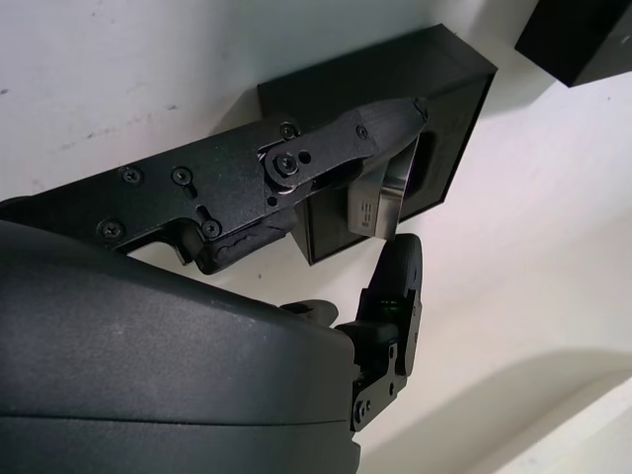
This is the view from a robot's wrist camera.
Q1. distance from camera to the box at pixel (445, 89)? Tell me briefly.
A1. The z-distance from the camera to the box at pixel (445, 89) is 14.2cm.

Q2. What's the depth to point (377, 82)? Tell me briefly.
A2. Point (377, 82) is at a depth of 14.3cm.

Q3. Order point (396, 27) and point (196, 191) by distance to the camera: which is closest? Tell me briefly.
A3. Between point (196, 191) and point (396, 27), the nearer to the camera turns out to be point (196, 191).

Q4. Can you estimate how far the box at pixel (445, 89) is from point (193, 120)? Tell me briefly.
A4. The real-world distance between point (193, 120) and the box at pixel (445, 89) is approximately 9.5cm.

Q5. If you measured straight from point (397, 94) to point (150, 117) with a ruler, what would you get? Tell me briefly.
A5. Point (397, 94) and point (150, 117) sit about 8.8cm from each other.

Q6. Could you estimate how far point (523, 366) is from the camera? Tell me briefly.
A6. From where the picture was taken, point (523, 366) is about 86.5cm away.

